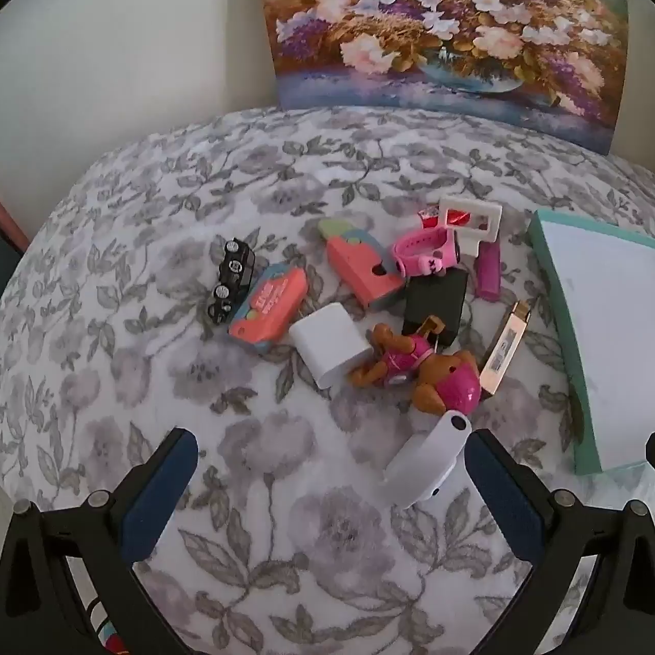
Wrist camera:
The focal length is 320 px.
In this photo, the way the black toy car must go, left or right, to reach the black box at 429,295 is right.
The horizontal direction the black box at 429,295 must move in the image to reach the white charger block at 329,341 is left.
